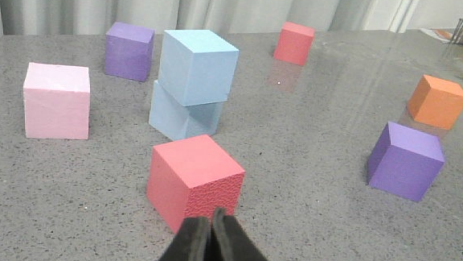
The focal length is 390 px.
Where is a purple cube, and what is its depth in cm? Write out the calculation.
Pixel: (405, 162)
Edge pixels: (372, 151), (437, 173)
Apparent span = sqrt((437 - 372)**2 + (173 - 151)**2) = 69 px
True span ~ 7.7 cm
Distance = focal length * true span / apparent span = 390 * 7.7 / 69 = 43.5 cm
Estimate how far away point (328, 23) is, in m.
1.043
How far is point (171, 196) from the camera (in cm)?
33.8
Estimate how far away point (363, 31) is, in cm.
109.7
